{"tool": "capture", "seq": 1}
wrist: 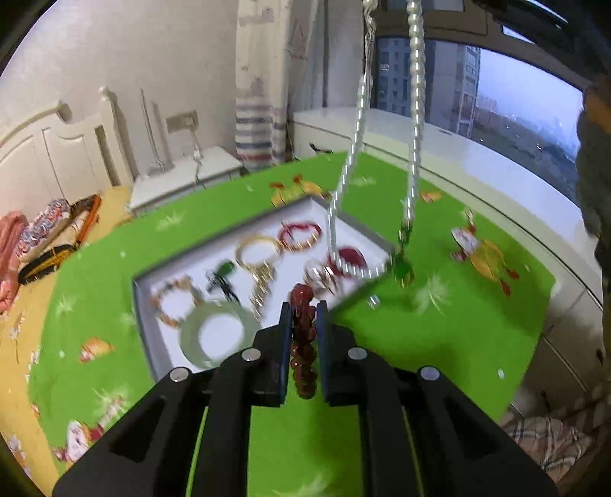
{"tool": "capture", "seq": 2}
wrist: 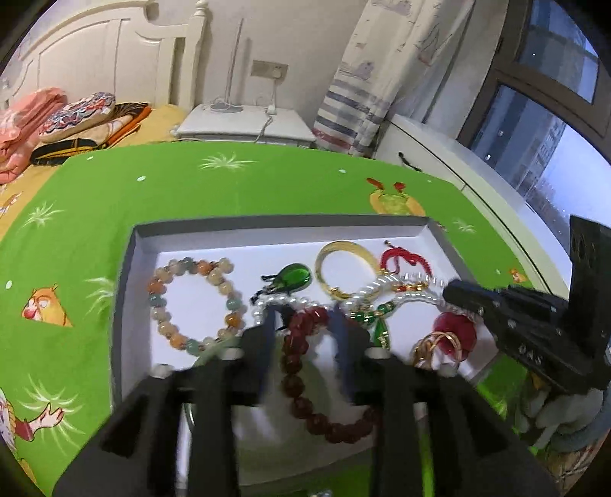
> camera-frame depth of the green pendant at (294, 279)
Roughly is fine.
17 cm
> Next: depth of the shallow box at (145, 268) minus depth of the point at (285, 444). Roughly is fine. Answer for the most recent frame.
4 cm
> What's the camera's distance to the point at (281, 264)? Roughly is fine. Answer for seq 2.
18 cm
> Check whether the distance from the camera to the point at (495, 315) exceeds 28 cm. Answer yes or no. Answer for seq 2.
no
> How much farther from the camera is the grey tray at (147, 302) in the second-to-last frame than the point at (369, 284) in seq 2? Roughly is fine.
6 cm
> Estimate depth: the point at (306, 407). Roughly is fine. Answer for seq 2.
10 cm
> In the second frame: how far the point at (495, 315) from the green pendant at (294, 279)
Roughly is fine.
15 cm
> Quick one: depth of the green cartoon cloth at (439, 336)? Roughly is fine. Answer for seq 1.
21 cm
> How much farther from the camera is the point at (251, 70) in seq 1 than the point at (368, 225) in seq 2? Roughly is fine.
57 cm
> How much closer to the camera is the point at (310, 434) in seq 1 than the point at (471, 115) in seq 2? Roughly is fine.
55 cm
